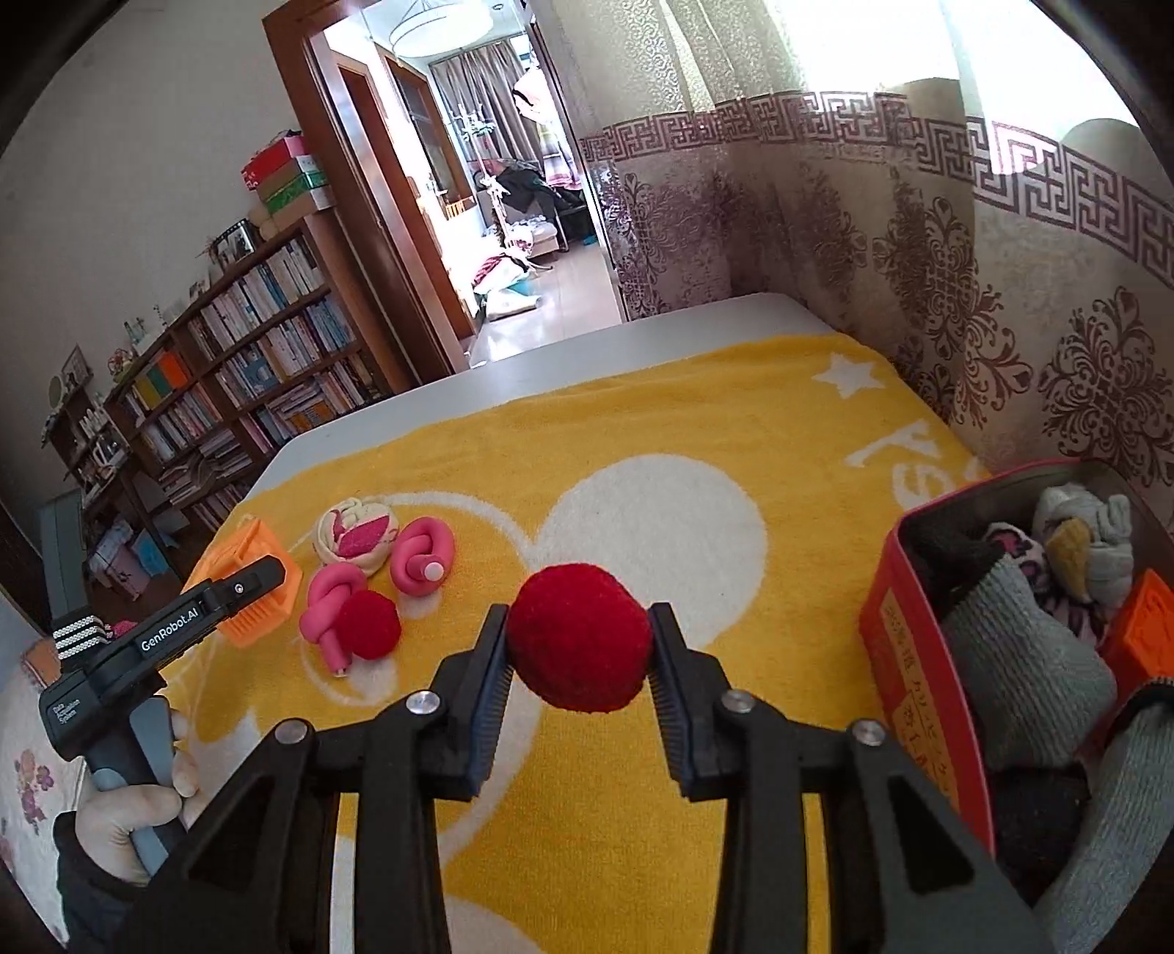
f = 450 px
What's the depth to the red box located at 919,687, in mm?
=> Approximately 112 mm.
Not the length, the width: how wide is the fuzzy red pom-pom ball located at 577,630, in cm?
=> Somewhere near 3.6 cm.
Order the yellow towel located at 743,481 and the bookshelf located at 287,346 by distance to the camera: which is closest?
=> That's the yellow towel.
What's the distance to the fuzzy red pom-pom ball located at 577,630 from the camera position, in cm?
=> About 10.3 cm from the camera.
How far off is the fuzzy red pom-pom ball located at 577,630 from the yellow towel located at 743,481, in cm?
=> Straight line: 19.8 cm.
